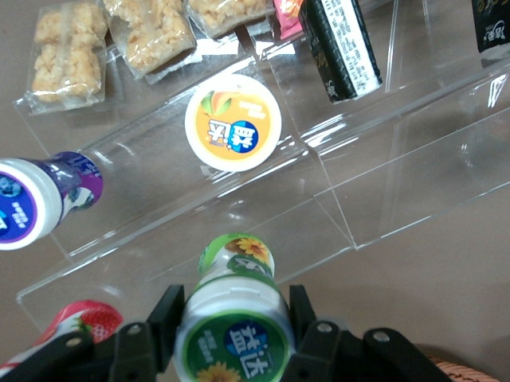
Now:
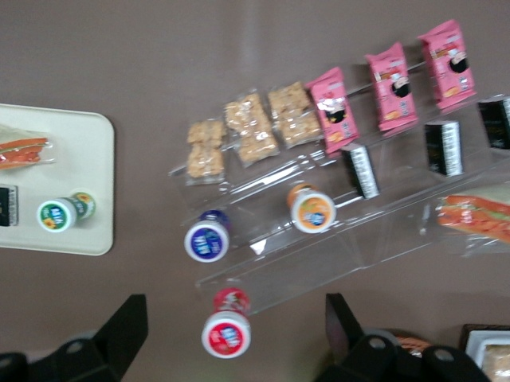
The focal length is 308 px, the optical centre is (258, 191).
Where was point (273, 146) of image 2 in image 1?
[181, 32]
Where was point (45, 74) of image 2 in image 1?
out of view
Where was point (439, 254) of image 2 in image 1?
[482, 223]
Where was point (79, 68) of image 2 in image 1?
out of view
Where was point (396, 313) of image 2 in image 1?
[415, 321]
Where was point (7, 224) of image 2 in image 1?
out of view
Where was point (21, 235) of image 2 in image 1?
out of view
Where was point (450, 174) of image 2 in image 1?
out of view
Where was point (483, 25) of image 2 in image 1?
out of view
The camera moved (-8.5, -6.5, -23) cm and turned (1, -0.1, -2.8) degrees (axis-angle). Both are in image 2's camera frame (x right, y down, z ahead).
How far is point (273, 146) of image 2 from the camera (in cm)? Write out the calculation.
Match in image 1: (181, 32)
Lens distortion: small
Corrected for the turn = (181, 32) rotated by (-1, 0.1, 2.8) degrees = (190, 35)
Shift in y = 35 − 146 = -111 px
Pixels from centre = 35 − 191 = -156 px
Depth = (focal length × move down − pixels from centre × move ahead) ÷ shift = (308 × (-6.5) − (-156) × (-23)) ÷ (-111) = (-2002 − 3588) ÷ (-111) = -5590 ÷ (-111) = 50.4 cm
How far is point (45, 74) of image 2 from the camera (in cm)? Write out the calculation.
Match in image 1: out of view, so can't triangulate
Depth ≈ 53.2 cm
